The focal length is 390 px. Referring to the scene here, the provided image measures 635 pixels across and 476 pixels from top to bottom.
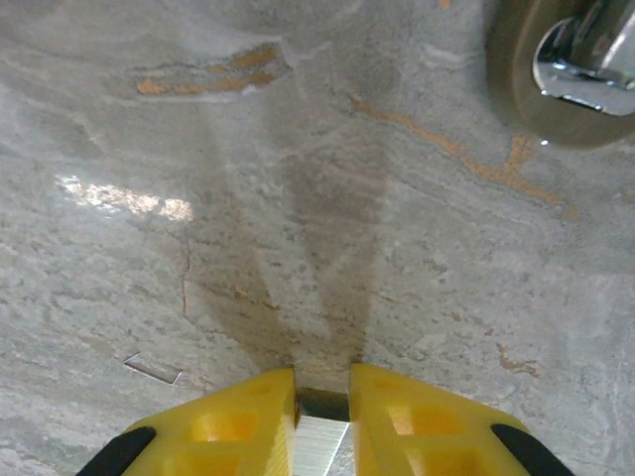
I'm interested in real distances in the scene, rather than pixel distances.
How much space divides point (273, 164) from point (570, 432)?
0.353 ft

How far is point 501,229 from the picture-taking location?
0.074 meters

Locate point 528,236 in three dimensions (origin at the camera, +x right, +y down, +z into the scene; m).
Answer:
(0.041, 0.000, 0.075)

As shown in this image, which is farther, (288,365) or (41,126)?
(288,365)

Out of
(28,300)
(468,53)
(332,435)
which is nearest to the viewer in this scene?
(468,53)

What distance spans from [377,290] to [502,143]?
0.036m

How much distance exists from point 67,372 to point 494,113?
0.347 feet

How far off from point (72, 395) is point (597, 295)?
0.123 m

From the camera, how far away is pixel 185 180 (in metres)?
0.068

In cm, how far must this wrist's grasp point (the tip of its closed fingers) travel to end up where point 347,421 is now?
1.5

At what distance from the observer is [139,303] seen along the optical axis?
8.1 cm

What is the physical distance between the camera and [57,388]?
9.3 cm

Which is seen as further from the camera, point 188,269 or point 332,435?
point 332,435

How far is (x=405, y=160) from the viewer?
67 mm

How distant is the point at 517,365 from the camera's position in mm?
92

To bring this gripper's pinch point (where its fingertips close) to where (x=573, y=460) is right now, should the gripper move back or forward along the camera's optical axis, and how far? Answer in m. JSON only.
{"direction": "forward", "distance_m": 0.017}

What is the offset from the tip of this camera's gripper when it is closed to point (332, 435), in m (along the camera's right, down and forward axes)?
(0.003, 0.017, 0.009)

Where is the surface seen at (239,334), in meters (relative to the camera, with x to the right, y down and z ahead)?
(-0.018, 0.021, 0.086)

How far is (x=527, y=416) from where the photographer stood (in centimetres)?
10.1

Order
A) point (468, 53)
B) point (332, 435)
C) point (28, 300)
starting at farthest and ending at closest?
point (332, 435) → point (28, 300) → point (468, 53)

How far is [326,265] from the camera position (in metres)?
0.077

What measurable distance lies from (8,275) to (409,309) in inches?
3.24

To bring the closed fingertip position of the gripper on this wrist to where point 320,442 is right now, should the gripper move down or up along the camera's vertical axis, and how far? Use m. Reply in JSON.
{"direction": "down", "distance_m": 0.019}

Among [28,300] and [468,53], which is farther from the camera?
[28,300]

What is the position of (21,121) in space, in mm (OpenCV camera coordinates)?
(-49, -19, 63)

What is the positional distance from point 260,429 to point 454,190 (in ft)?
0.175

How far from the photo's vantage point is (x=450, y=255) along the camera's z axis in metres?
0.077
